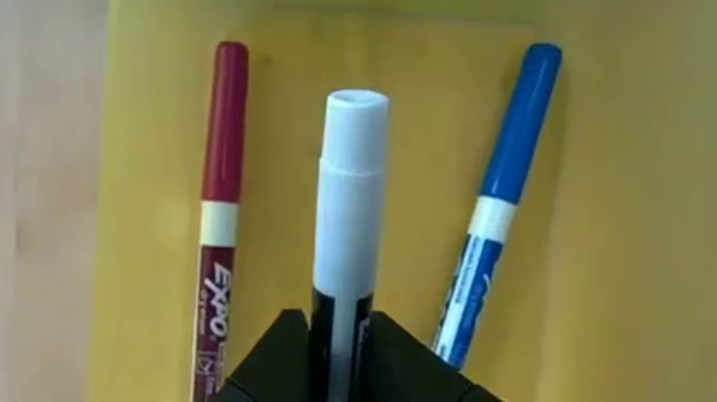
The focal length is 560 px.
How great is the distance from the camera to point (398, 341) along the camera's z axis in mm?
91

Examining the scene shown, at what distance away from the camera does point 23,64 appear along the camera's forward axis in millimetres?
149

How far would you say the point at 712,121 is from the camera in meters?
0.16

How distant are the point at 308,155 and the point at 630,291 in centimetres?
9.4

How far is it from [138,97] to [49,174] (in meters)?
0.03

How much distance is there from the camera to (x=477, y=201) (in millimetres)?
154

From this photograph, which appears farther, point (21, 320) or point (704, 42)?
point (704, 42)

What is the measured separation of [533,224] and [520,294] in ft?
0.06

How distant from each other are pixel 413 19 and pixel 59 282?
4.79 inches

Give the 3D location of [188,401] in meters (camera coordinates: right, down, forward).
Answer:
(-0.047, 0.055, 0.145)

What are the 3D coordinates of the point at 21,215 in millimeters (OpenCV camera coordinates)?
(-94, 4, 146)

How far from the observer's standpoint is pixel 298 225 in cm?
15.1

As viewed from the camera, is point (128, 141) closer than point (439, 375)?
No

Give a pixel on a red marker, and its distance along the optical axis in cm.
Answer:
(219, 205), 14.1 cm

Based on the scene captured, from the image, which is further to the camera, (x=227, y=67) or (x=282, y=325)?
(x=227, y=67)

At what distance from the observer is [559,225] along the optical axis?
0.517ft

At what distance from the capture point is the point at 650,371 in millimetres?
156

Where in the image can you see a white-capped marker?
[343, 241]

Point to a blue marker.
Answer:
(499, 213)

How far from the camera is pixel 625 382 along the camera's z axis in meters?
0.16
